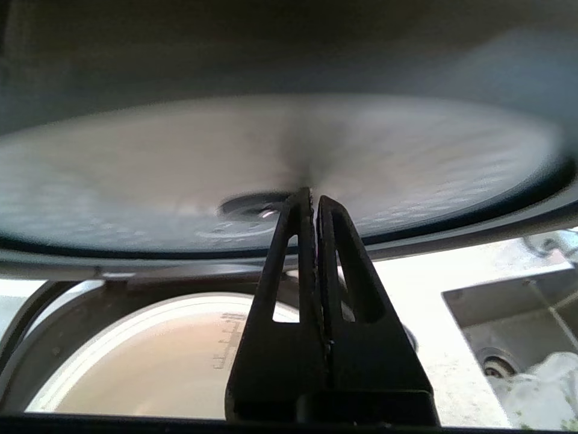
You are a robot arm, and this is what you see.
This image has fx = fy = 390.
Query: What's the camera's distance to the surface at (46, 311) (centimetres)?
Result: roughly 28.3 centimetres
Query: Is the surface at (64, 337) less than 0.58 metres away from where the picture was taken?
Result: yes
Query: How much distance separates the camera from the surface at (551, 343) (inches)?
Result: roughly 33.5 inches
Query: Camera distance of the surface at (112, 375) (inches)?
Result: roughly 10.9 inches
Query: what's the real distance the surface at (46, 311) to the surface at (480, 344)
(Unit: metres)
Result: roughly 0.786 metres
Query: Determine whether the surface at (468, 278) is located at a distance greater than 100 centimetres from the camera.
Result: no
